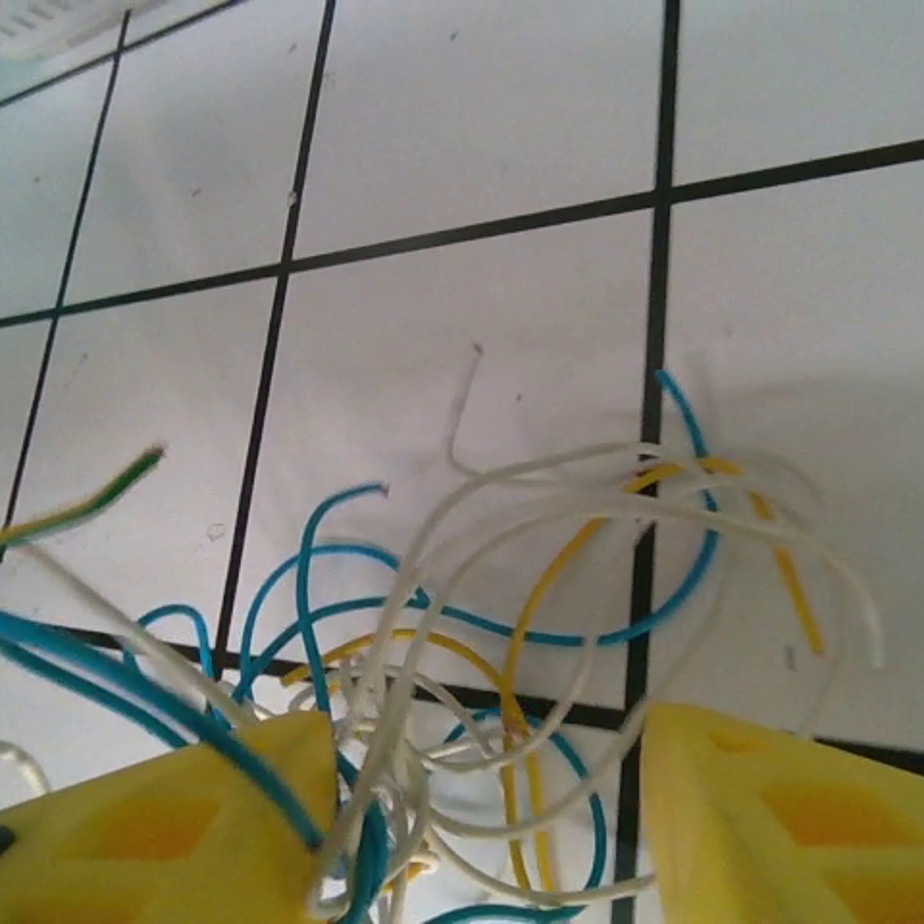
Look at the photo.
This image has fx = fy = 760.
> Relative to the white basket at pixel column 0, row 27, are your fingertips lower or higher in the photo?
lower
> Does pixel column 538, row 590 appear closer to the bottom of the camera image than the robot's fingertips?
no
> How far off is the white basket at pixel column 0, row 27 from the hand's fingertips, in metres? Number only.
0.306
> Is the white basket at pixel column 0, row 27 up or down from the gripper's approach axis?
up
